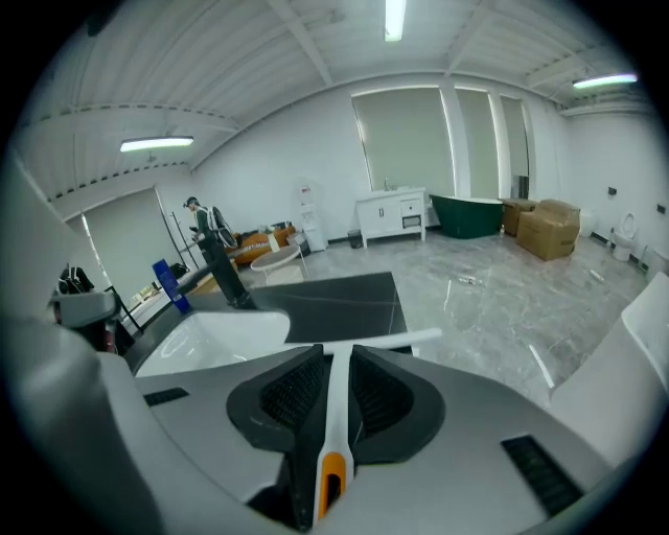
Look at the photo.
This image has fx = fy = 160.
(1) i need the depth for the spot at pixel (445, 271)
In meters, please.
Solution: 1.55 meters
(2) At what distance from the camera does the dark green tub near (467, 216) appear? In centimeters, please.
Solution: 186 centimeters
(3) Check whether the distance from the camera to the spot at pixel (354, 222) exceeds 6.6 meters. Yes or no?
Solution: no
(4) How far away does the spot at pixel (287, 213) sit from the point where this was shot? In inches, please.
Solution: 122 inches
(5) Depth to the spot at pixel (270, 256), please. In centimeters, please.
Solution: 198 centimeters
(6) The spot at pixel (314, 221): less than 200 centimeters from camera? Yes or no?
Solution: no
